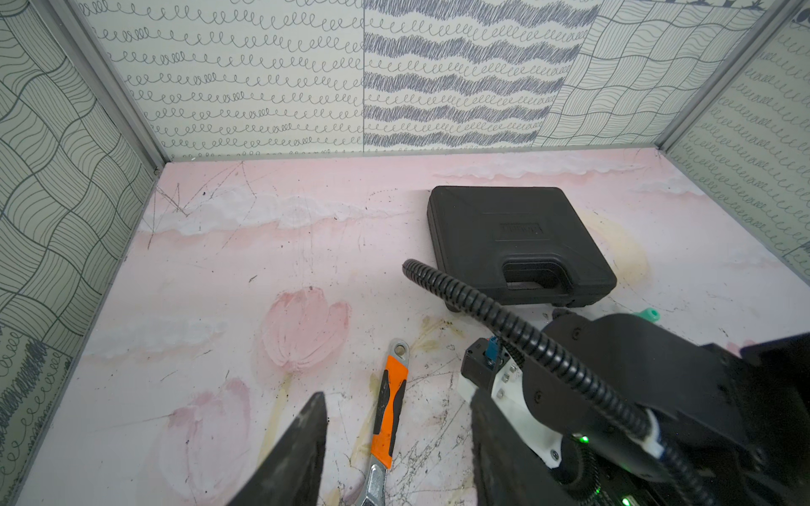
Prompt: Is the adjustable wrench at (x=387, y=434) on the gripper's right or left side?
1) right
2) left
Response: 2

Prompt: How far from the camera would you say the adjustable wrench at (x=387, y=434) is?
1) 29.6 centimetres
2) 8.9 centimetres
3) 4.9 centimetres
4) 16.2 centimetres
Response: 1

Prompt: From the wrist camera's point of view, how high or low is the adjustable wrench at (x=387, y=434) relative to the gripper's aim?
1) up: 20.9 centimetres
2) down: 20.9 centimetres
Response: 2

